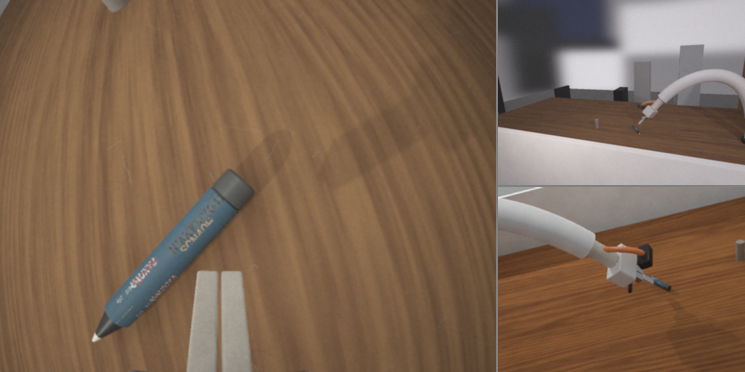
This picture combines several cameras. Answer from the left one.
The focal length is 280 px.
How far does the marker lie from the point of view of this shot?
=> Maybe 11.2 cm.
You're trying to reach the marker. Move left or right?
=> My answer: left.
